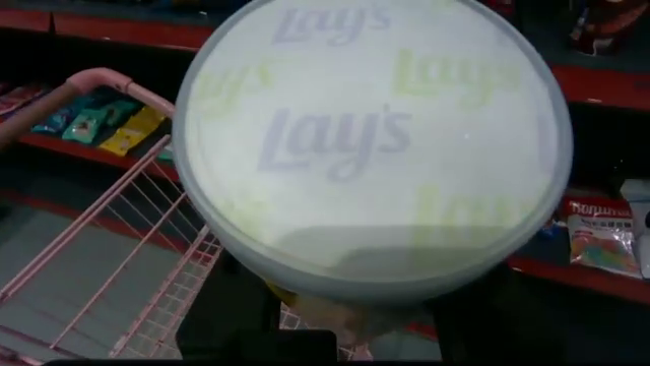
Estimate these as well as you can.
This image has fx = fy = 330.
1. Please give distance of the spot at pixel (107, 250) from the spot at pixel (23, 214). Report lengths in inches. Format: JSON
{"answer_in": 20.0}
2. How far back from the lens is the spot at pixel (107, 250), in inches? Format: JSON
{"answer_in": 54.2}
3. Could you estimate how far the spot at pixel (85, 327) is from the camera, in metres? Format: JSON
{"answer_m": 1.189}
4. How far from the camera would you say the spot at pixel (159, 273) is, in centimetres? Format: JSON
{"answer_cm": 127.9}
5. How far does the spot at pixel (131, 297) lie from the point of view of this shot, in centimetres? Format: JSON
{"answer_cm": 125.0}
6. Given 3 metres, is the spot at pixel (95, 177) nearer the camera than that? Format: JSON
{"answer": true}
